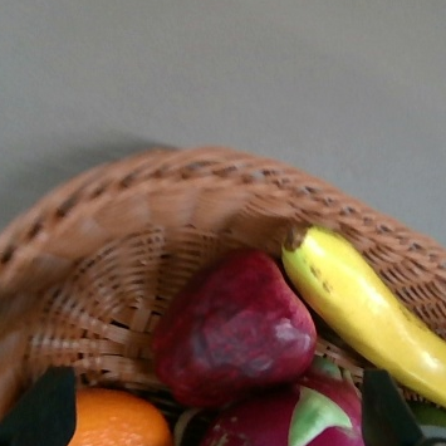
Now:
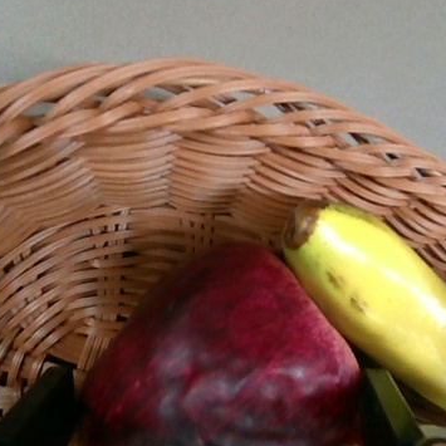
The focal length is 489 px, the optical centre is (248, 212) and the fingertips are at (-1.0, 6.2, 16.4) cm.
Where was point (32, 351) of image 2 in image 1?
[102, 317]
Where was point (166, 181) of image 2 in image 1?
[191, 212]
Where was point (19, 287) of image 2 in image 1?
[96, 276]
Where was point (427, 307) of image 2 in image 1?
[369, 292]
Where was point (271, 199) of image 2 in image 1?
[256, 223]
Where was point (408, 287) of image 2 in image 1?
[358, 278]
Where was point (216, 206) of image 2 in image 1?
[221, 227]
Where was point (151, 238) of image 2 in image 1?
[179, 246]
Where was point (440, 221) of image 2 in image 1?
[362, 240]
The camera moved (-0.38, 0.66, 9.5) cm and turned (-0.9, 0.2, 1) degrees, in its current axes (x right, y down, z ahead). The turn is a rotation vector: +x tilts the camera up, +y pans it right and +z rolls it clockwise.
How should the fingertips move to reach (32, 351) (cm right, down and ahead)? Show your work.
In image 1: (102, 317)
Lens distortion: small
Without the rotation = (102, 317) rotated by (0.9, -0.2, -1) degrees = (102, 312)
Shift in x = 102 - 32 = 70 px
Pixels from centre = 102 - 248 = -146 px
Depth = (focal length · move right - pixels from centre · move ahead) / shift = (489 · (-0.38) - (-146) · 9.5) / 70 = (-185.82 - (-1387)) / 70 = 1201.18 / 70 = 17.2 cm
Right of the camera ≈ -7.7 cm
Down from the camera ≈ 4.9 cm
From the fingertips = (right, down, depth) - fingertips = (-7.7, 4.9, 17.2) - (-1.0, 6.2, 16.4) = (-6.7, -1.3, 0.8) cm
Is that point where the fingertips would close? no
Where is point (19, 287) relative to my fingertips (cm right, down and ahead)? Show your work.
In image 1: (96, 276)
Lens distortion: small
Without the rotation = (96, 276) rotated by (0.9, -0.2, -1) degrees = (96, 271)
Shift in x = 96 - 19 = 77 px
Pixels from centre = 96 - 248 = -152 px
Depth = (focal length · move right - pixels from centre · move ahead) / shift = (489 · (-0.38) - (-152) · 9.5) / 77 = (-185.82 - (-1444)) / 77 = 1258.18 / 77 = 16.3 cm
Right of the camera = (x - centre x) · depth / focal length = (19 - 248) · 16.3 / 489 = -7.6 cm
Down from the camera = (y - centre y) · depth / focal length = (287 - 212) · 16.3 / 489 = 2.5 cm
From the fingertips = (right, down, depth) - fingertips = (-7.6, 2.5, 16.3) - (-1.0, 6.2, 16.4) = (-6.6, -3.7, -0.1) cm
Is that point where the fingertips would close? no
